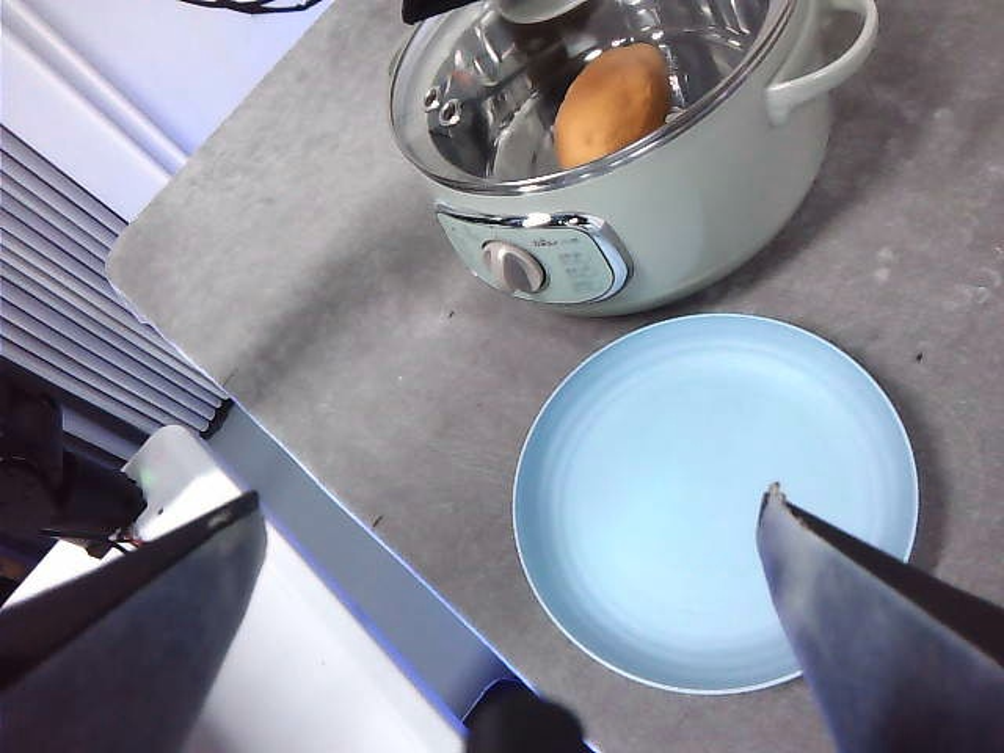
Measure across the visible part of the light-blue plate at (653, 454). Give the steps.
True span ~ 19.9 cm
Edges: (575, 642), (841, 352)
Span in the image = sqrt((841 - 575)**2 + (642 - 352)**2) = 394 px
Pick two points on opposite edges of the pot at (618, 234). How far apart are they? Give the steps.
True span ~ 23.6 cm
Edges: (407, 157), (822, 157)
Span in the image = 822 - 407 = 415 px
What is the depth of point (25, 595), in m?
0.574
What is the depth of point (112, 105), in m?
1.321
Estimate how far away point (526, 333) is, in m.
0.486
